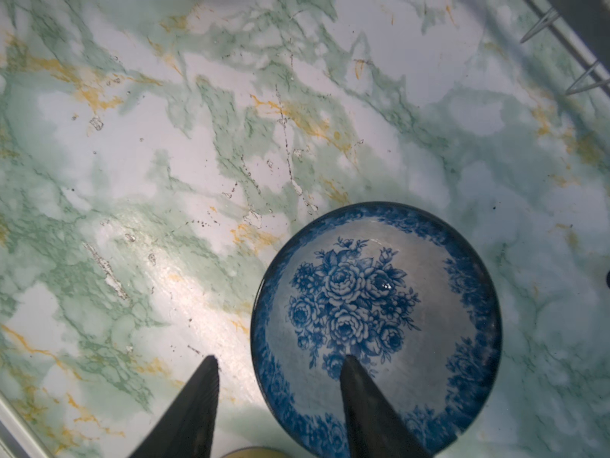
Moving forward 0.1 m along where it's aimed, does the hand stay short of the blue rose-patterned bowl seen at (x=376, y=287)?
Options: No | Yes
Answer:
No
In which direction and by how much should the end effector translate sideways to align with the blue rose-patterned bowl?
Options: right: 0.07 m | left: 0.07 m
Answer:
right: 0.07 m
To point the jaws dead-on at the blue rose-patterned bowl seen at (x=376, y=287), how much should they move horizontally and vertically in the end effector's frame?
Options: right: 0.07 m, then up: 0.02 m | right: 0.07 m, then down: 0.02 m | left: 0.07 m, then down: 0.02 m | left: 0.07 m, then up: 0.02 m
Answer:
right: 0.07 m, then down: 0.02 m
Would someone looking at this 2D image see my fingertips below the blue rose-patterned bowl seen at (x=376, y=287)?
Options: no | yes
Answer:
yes
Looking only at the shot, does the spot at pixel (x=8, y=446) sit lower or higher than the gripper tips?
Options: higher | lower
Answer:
lower
